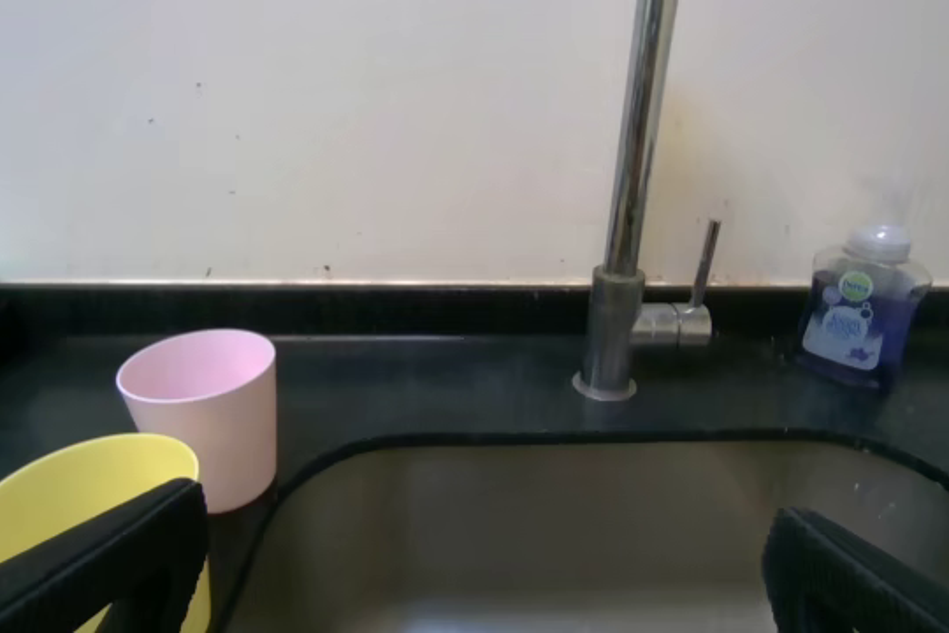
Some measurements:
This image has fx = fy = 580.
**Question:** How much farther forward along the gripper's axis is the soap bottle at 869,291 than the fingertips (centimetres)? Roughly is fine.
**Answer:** Around 32 centimetres forward.

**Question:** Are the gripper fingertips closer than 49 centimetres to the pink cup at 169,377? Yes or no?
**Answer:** yes

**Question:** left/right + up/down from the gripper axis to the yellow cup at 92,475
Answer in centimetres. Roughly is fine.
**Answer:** Shift 17 centimetres to the left and 10 centimetres down.

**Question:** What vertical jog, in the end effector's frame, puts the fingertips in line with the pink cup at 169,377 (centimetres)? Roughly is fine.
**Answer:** The TCP, moving up or down in gripper coordinates to center on the pink cup at 169,377, needs to go 10 centimetres down.

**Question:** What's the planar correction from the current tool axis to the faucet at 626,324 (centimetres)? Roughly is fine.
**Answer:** The sideways and vertical offset from the gripper's axis to the faucet at 626,324 is 9 centimetres to the right and 12 centimetres down.

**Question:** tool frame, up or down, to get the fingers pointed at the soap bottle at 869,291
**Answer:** Shift down.

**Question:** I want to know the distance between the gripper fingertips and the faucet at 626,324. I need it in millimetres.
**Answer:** 323 millimetres from the fingertips.

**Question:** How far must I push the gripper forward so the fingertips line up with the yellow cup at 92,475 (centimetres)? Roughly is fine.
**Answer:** 11 centimetres or so.

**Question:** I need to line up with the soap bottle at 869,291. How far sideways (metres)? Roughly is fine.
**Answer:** Roughly 0.28 metres to the right.

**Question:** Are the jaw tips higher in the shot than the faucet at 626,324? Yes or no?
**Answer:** No.

